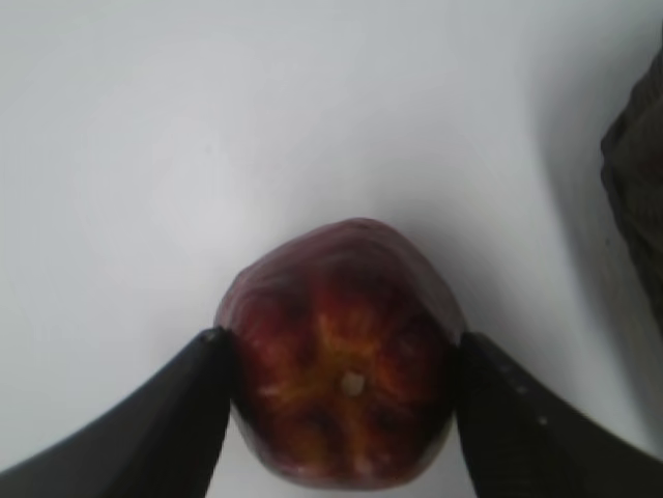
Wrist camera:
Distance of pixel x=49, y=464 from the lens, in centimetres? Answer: Pixel x=49, y=464 sits about 6.9 centimetres away.
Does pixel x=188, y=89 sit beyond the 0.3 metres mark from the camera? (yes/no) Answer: no
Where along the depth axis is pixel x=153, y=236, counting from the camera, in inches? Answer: 6.4 inches, roughly.
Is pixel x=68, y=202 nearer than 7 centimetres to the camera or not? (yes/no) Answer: no
